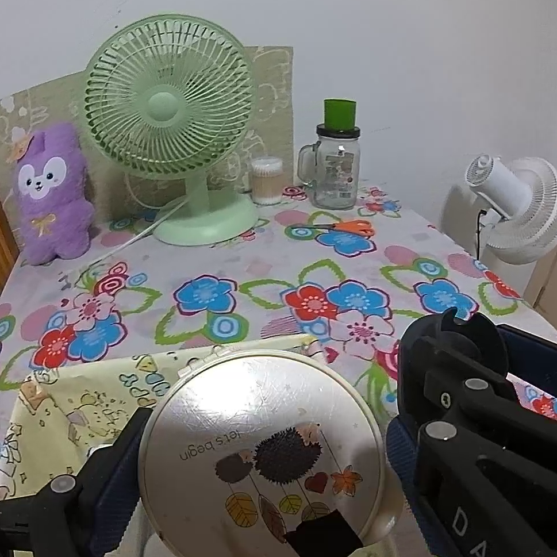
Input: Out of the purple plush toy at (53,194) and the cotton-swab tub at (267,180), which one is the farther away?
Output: The cotton-swab tub
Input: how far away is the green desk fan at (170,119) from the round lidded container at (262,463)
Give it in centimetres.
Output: 37.5 centimetres
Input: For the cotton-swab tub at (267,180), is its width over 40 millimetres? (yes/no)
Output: Yes
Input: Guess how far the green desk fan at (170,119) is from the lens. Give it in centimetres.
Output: 33.7 centimetres
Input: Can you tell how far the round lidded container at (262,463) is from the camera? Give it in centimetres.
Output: 9.4 centimetres
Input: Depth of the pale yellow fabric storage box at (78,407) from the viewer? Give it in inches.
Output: 8.4 inches
